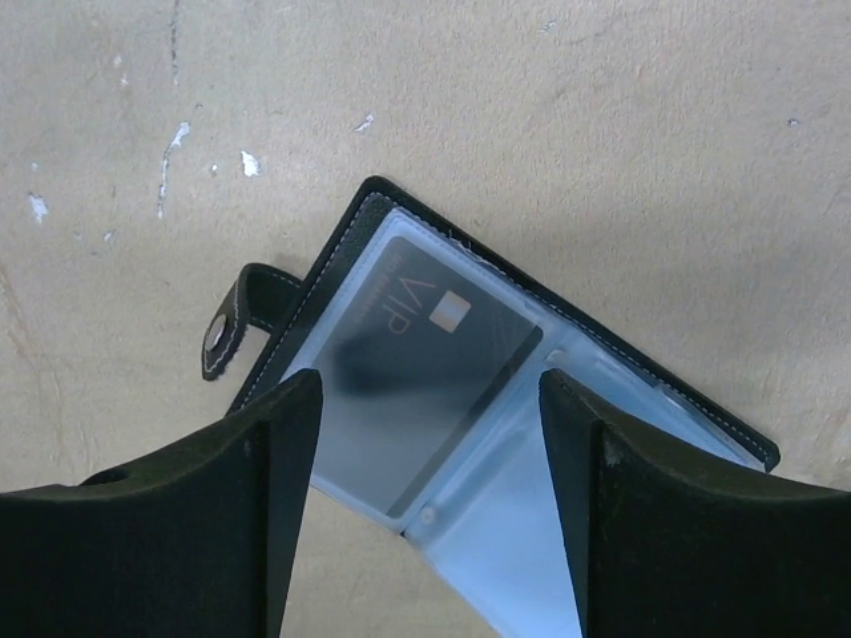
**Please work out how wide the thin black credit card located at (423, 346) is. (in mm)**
53 mm.

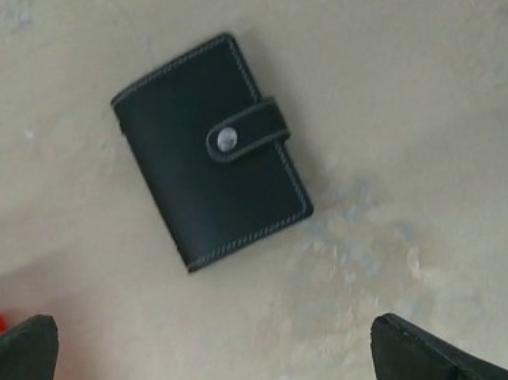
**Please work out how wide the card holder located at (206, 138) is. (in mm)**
78 mm.

